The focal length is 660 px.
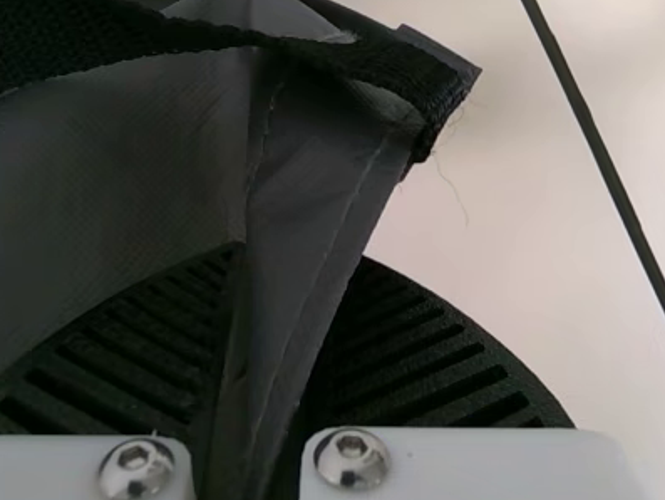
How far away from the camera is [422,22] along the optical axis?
49.3 cm

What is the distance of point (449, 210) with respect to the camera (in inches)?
18.18

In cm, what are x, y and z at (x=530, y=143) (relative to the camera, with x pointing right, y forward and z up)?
(15.5, 51.0, 8.4)

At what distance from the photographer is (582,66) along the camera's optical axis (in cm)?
55.9

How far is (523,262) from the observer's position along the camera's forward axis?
1.571ft

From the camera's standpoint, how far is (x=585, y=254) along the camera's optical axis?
507 mm

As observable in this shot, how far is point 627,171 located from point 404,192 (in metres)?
0.23

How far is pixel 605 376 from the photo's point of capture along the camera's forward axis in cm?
48.6

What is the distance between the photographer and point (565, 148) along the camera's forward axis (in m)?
0.52

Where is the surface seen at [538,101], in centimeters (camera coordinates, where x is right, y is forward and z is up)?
(16.7, 52.5, 12.1)

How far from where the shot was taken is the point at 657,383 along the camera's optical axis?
50.7 centimetres

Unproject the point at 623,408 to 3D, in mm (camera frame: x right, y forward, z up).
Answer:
(214, 487, -116)

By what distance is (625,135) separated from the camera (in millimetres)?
562
